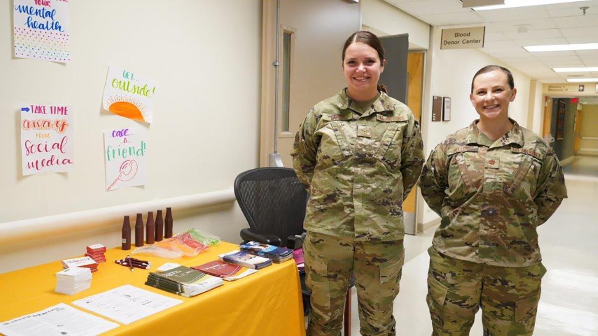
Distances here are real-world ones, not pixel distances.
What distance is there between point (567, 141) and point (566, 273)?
1820cm

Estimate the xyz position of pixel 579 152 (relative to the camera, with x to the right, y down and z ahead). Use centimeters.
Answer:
(1381, -76, 2225)

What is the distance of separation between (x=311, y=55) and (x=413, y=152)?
5.58 ft

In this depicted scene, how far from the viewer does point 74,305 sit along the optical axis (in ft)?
5.00

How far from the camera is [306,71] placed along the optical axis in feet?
11.2

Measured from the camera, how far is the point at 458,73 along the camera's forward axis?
674 centimetres

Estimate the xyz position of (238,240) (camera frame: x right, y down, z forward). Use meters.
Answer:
(-0.41, 0.49, 3.08)

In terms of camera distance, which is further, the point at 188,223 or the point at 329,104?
the point at 188,223

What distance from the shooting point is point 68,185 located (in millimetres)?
2072

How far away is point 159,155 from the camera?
248 centimetres

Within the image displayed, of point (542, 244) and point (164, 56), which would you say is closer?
point (164, 56)

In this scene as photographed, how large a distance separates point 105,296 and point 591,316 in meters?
3.37

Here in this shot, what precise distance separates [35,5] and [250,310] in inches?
61.3

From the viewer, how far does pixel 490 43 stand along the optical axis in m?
6.94

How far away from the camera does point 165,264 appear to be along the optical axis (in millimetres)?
1919

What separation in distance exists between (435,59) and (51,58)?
4891 mm

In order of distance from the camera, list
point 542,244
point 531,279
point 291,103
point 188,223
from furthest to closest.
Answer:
point 542,244, point 291,103, point 188,223, point 531,279

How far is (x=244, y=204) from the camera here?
102 inches

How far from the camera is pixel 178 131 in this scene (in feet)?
8.43

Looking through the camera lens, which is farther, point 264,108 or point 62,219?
point 264,108

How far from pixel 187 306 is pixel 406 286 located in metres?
2.74

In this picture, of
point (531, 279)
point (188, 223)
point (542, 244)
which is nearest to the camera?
point (531, 279)

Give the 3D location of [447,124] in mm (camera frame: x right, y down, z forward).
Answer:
(2146, -636, 6535)
